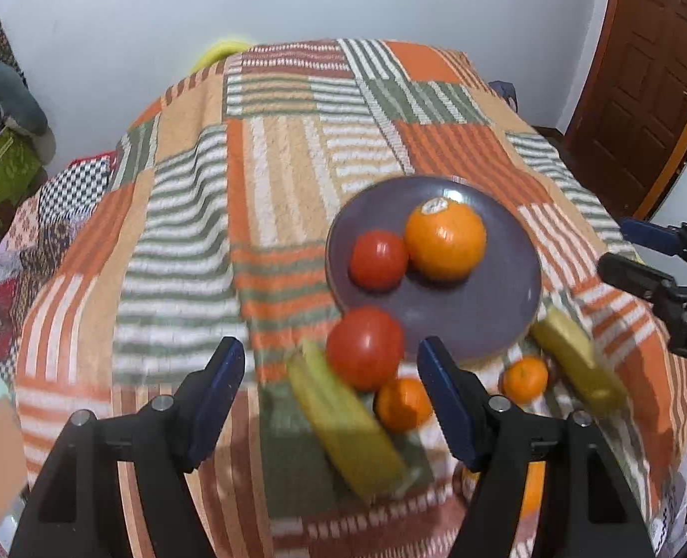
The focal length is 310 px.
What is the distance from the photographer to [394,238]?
225 mm

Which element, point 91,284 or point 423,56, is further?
point 423,56

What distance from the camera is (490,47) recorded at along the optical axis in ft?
3.56

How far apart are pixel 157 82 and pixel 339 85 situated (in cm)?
98.3

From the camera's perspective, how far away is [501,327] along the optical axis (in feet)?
0.72

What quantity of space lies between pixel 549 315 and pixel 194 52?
4.252ft

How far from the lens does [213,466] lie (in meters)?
0.16

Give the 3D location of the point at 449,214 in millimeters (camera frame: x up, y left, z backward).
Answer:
(48, -80, -218)

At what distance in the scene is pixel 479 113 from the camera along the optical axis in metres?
0.43

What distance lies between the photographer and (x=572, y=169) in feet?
4.91

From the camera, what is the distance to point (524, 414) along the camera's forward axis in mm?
68

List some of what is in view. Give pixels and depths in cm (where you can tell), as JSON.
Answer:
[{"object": "purple plate", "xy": [477, 310], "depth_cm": 23.5}, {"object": "large orange", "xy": [445, 242], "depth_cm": 21.4}, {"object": "patchwork blanket", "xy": [282, 165], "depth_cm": 31.0}, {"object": "wooden door", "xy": [652, 75]}, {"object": "small tomato", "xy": [378, 259], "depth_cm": 22.0}, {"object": "bigger tomato", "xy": [364, 348], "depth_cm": 16.8}]

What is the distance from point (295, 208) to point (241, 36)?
105.7 centimetres

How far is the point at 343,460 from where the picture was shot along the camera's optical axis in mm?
154

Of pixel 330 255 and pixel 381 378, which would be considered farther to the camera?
pixel 330 255

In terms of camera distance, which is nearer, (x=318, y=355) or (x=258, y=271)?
(x=318, y=355)

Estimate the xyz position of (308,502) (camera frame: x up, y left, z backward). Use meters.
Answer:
(-0.139, 0.020, -0.152)

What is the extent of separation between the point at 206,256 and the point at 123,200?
0.591 ft
